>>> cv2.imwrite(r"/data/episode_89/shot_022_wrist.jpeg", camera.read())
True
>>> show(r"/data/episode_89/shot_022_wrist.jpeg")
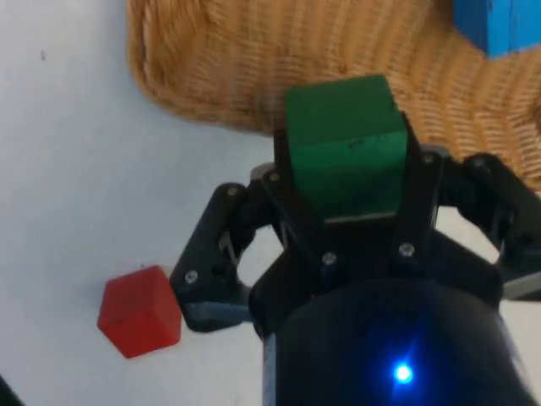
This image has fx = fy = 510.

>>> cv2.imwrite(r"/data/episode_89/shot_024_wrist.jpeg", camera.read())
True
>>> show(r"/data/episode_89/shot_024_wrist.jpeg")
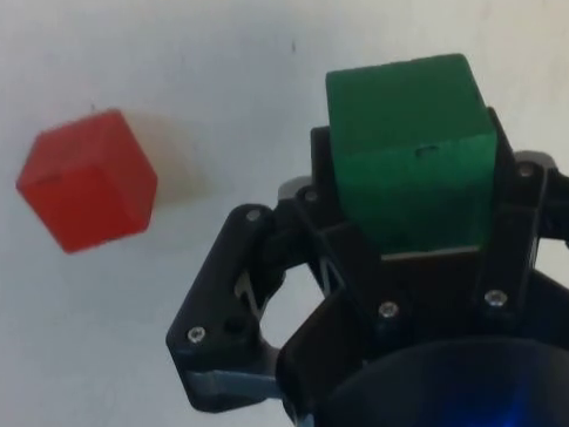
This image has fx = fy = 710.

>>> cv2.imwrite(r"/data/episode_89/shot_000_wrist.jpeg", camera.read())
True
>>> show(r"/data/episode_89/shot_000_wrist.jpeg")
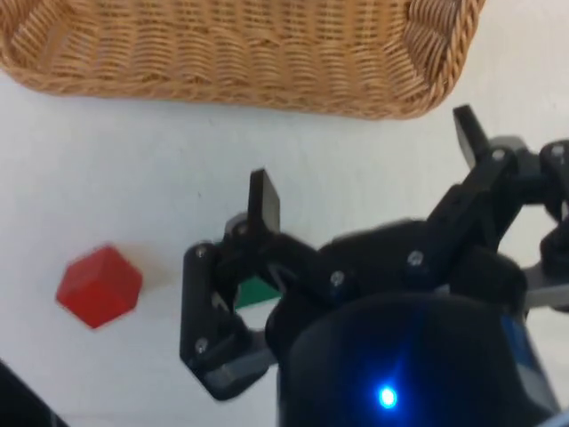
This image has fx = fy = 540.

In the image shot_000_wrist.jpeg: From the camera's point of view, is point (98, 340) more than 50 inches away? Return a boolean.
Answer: false
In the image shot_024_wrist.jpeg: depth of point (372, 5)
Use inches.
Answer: 14.1
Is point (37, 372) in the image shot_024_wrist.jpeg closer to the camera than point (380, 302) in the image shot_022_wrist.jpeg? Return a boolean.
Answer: false
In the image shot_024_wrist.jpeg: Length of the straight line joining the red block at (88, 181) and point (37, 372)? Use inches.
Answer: 9.3
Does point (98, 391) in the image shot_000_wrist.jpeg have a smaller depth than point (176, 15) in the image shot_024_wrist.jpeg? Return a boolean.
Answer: false
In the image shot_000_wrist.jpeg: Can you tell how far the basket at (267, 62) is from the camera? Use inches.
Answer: 14.6
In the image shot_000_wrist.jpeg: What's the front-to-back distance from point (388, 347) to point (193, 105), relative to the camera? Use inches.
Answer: 12.2
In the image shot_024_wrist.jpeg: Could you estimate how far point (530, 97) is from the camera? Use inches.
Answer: 15.3
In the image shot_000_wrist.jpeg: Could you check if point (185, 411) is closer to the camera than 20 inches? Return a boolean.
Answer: false
